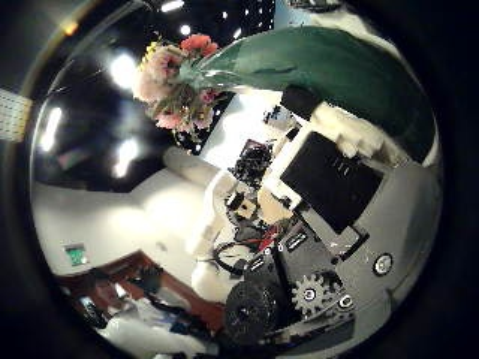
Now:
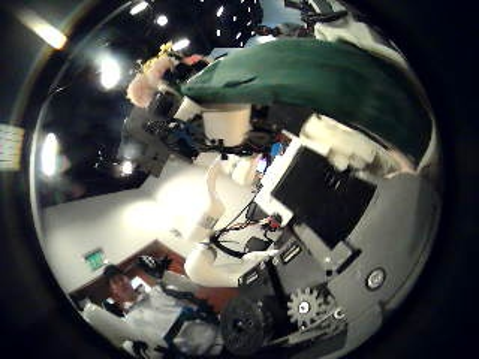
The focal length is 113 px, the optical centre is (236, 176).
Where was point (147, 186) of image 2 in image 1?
[136, 193]
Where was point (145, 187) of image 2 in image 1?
[135, 194]
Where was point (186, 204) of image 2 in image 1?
[175, 218]
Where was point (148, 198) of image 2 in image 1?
[137, 206]
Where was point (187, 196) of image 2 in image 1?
[177, 210]
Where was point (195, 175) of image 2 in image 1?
[184, 190]
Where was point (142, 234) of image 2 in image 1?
[128, 241]
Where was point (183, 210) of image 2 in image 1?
[171, 224]
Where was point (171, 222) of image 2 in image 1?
[158, 234]
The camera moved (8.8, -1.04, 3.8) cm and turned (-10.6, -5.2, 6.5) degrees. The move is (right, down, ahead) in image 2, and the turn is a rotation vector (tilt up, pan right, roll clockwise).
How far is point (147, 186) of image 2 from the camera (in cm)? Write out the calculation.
Same point in image 1: (136, 193)
Lens distortion: too large to triangulate
Depth by eye ≈ 218.1 cm
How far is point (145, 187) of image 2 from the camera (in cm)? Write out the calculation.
Same point in image 1: (135, 194)
Lens distortion: too large to triangulate
Depth by eye ≈ 214.0 cm
